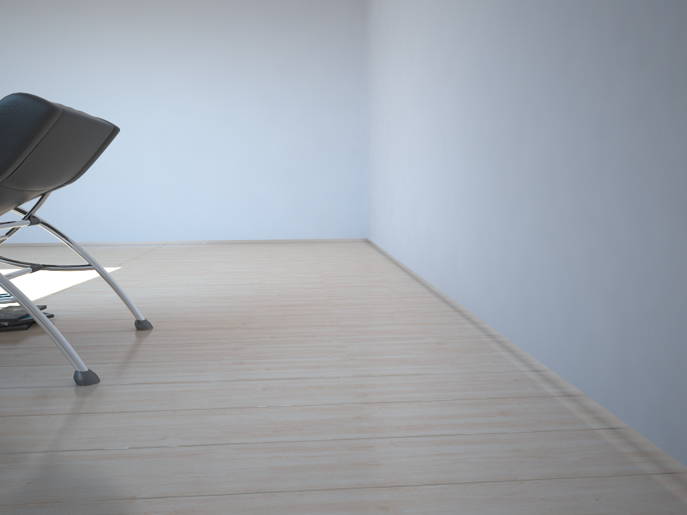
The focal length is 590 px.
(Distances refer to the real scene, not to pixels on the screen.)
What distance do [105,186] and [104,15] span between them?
5.99 feet

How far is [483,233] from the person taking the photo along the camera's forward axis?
8.69 feet

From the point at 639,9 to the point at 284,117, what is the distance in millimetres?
5506

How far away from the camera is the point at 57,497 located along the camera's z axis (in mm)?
1253

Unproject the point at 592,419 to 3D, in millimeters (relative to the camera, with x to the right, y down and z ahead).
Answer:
(691, 450, 1653)

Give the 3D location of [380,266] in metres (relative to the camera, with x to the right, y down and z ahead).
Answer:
(0.30, 0.07, 4.80)

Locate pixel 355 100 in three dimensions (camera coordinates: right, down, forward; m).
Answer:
(0.13, -1.77, 6.71)

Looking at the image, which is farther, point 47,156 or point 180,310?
point 180,310

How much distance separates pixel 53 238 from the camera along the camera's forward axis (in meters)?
6.62

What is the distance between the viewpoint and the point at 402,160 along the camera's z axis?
15.1 ft

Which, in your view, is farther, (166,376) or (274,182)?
(274,182)

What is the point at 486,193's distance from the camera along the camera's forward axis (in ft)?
8.54

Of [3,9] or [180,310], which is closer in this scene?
[180,310]

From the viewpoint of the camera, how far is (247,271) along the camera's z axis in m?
4.54

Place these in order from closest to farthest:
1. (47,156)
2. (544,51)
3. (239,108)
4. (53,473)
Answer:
(53,473) → (544,51) → (47,156) → (239,108)

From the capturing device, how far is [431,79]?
3586mm

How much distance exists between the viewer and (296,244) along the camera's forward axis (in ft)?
21.8

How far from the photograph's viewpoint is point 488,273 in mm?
2585

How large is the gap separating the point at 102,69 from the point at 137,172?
1149 mm

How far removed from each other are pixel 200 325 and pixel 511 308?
4.66 feet

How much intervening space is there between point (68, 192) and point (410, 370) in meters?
5.66

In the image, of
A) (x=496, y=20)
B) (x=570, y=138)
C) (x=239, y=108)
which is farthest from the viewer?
(x=239, y=108)

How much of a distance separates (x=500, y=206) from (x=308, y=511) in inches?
62.8
